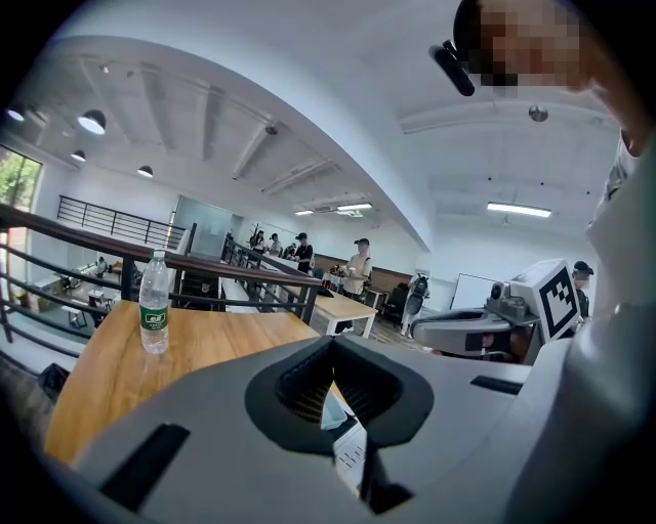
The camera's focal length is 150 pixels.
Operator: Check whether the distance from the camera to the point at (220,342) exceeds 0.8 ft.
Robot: yes
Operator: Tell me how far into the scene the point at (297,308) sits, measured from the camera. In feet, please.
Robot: 4.5 ft
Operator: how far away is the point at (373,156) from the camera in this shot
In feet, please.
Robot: 4.9 ft
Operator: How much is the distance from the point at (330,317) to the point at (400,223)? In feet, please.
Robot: 6.6 ft
